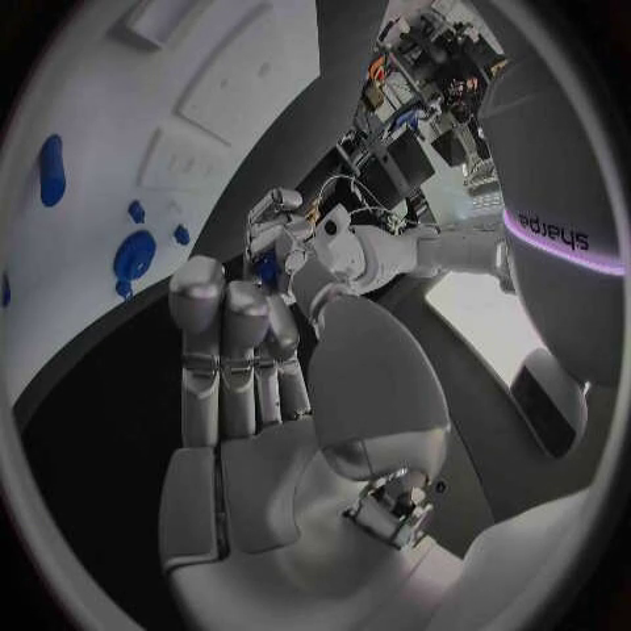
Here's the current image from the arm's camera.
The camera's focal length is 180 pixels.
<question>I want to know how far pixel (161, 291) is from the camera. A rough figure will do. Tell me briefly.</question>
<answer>Approximately 289 mm.</answer>
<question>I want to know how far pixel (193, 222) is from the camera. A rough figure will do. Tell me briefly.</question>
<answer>Approximately 243 mm.</answer>
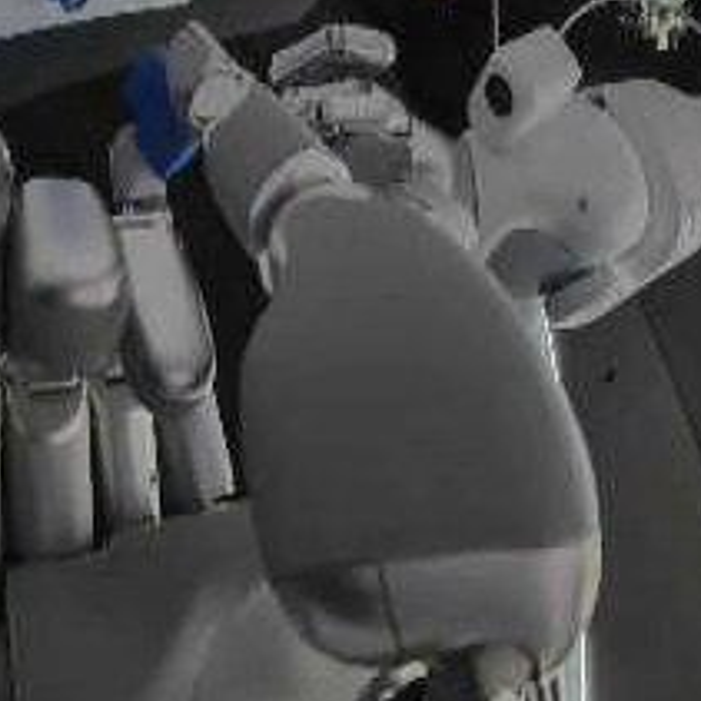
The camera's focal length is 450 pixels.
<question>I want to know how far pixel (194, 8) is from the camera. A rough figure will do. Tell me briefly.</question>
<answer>Approximately 323 mm.</answer>
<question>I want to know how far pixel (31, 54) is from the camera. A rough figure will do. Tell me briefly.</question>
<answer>Approximately 188 mm.</answer>
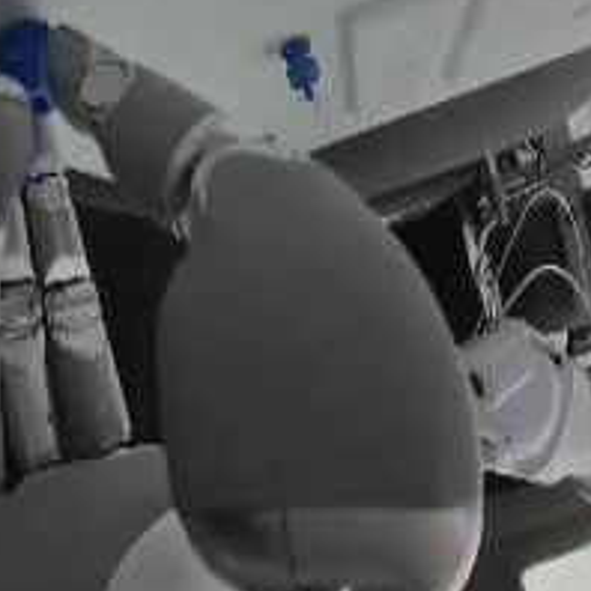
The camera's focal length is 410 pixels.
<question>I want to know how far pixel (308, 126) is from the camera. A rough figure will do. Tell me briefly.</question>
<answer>Approximately 271 mm.</answer>
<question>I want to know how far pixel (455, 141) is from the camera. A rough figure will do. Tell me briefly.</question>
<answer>Approximately 497 mm.</answer>
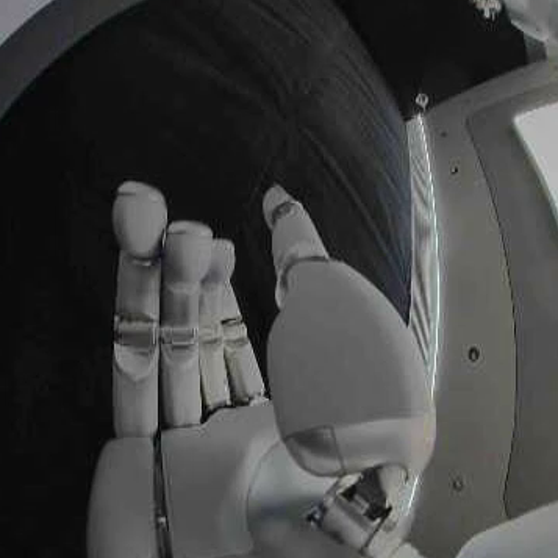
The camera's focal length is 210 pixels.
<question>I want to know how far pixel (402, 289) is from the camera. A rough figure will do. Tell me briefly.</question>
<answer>Approximately 1325 mm.</answer>
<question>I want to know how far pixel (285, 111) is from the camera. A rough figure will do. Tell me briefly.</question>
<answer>Approximately 843 mm.</answer>
